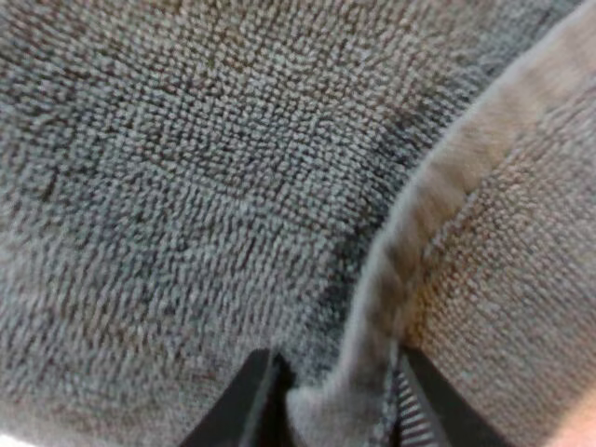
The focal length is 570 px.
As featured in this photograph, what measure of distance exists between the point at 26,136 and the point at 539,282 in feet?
0.318

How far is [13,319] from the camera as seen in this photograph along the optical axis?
0.321 feet

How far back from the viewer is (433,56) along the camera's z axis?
0.336 feet

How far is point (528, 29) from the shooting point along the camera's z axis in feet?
0.329

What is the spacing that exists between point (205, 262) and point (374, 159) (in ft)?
0.117

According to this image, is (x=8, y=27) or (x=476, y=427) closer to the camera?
(x=476, y=427)

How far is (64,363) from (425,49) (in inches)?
3.38

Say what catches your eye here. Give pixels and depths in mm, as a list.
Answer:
- spread towel (186,186): 105 mm

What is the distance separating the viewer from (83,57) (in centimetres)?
10.4

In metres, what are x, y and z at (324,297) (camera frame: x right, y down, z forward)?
(0.004, 0.012, 0.103)

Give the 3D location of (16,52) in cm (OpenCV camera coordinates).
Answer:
(-5.0, -3.1, 9.9)

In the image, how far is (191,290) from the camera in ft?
0.332

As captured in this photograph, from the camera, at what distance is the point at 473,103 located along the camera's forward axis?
0.104 meters

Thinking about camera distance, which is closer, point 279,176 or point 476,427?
point 476,427

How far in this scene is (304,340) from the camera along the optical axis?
103 mm

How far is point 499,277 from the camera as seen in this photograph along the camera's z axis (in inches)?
4.14

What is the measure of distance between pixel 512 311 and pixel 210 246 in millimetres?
57
